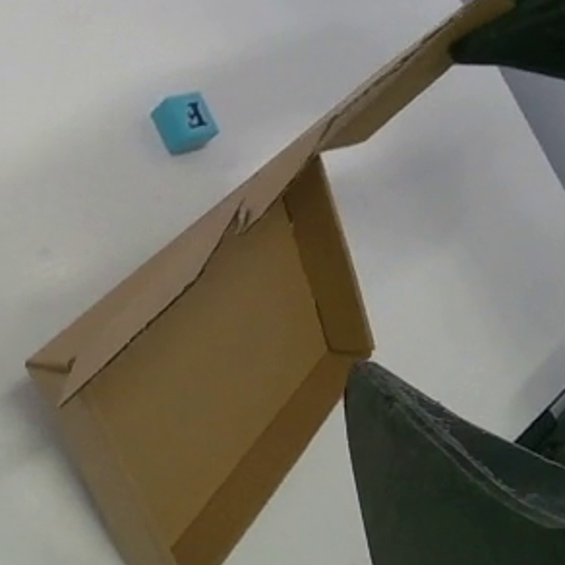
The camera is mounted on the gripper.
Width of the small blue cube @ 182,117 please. Looks like 1.3in.
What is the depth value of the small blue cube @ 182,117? The depth is 17.8in.
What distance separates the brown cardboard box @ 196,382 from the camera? Roughly 15.6in.
